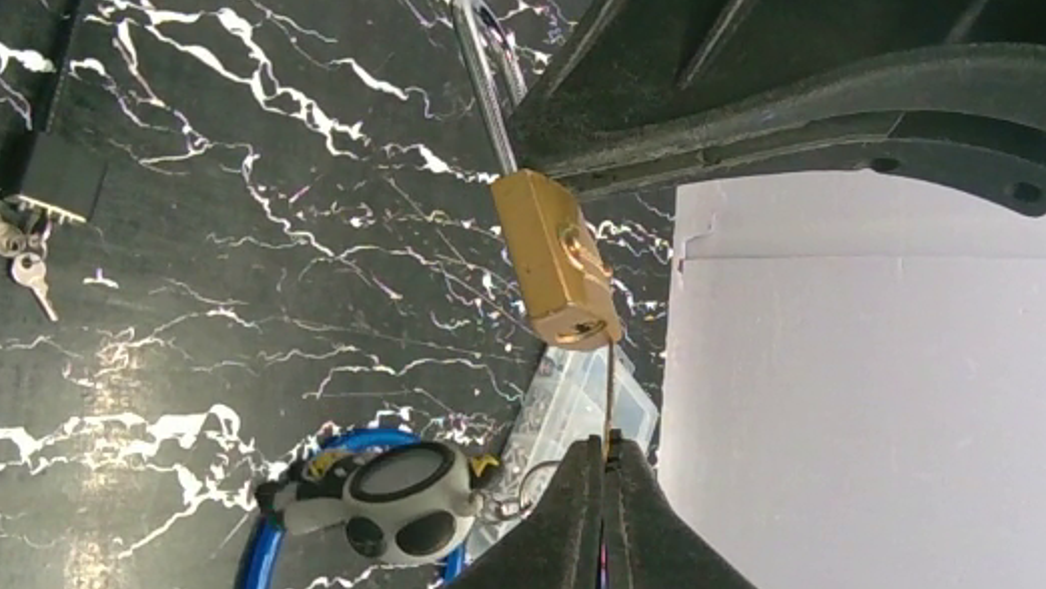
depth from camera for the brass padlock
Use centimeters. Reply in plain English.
About 14.0 cm from the camera.
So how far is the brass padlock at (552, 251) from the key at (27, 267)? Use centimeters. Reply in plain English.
35.2 cm or so.
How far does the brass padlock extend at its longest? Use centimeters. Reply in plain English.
Somewhere around 3.4 cm.
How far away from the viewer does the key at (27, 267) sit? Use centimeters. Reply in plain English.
It's roughly 38.4 cm from the lens.
